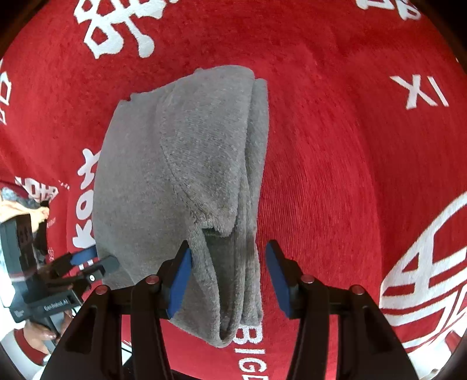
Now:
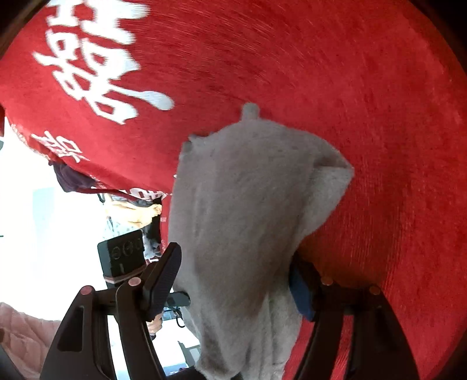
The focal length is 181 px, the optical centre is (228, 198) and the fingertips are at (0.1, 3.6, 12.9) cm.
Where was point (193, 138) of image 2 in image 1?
[134, 95]
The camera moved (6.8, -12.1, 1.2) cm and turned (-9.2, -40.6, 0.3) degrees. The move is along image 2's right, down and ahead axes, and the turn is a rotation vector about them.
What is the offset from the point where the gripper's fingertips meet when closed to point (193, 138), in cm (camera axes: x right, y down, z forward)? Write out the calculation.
Same point in image 1: (134, 95)
Lens distortion: too large to triangulate
Estimated depth ≈ 22.6 cm
Right of the camera ≈ -4.7 cm
Down from the camera ≈ -7.9 cm
From the fingertips = (right, down, depth) - fingertips = (-4.7, -7.9, 22.6) - (0.1, 3.6, 12.9) = (-4.8, -11.5, 9.7) cm
Is that point where the fingertips would close? no
